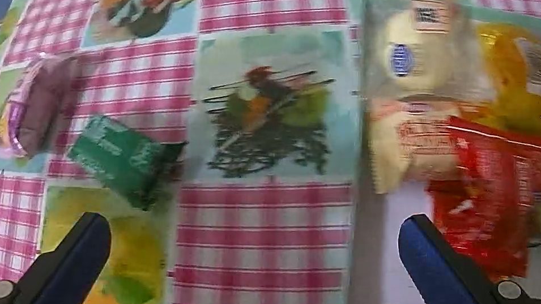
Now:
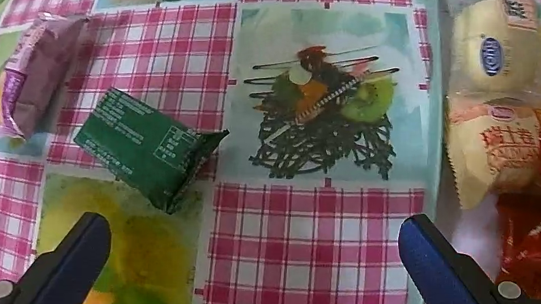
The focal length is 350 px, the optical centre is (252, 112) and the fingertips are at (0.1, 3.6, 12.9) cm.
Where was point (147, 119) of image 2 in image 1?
[124, 136]
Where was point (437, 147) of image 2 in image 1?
[360, 142]
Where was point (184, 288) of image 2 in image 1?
[159, 272]
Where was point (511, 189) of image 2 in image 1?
[435, 175]
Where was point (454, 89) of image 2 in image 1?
[373, 91]
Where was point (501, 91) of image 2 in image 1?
[416, 89]
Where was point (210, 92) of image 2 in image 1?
[175, 111]
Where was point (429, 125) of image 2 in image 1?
[358, 125]
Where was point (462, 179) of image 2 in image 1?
[380, 167]
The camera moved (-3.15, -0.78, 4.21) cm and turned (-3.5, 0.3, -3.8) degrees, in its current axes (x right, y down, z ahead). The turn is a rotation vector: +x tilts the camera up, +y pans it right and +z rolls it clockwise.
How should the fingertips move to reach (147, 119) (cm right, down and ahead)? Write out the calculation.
In image 1: (124, 136)
Lens distortion: too large to triangulate
Depth by eye ~ 18.4 cm
Right of the camera ~ -5.7 cm
Down from the camera ~ 0.4 cm
From the fingertips = (right, down, depth) - fingertips = (-5.7, 0.4, 18.4) - (0.1, 3.6, 12.9) = (-5.8, -3.2, 5.5) cm
Is that point where the fingertips would close? no
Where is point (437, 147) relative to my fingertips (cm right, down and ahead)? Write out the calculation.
In image 1: (360, 142)
Lens distortion: too large to triangulate
Depth by eye ~ 15.4 cm
Right of the camera ~ 9.1 cm
Down from the camera ~ 1.7 cm
From the fingertips = (right, down, depth) - fingertips = (9.1, 1.7, 15.4) - (0.1, 3.6, 12.9) = (9.0, -1.9, 2.5) cm
Is that point where the fingertips would close? no
